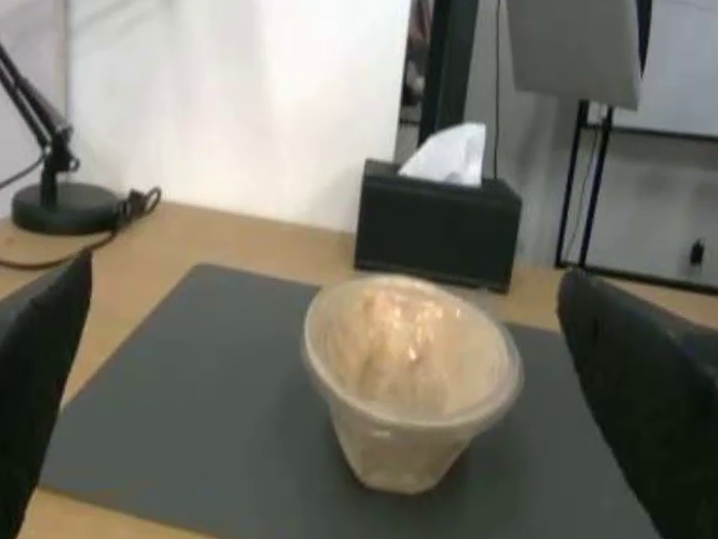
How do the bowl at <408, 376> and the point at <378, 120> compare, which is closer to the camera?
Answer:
The bowl at <408, 376>
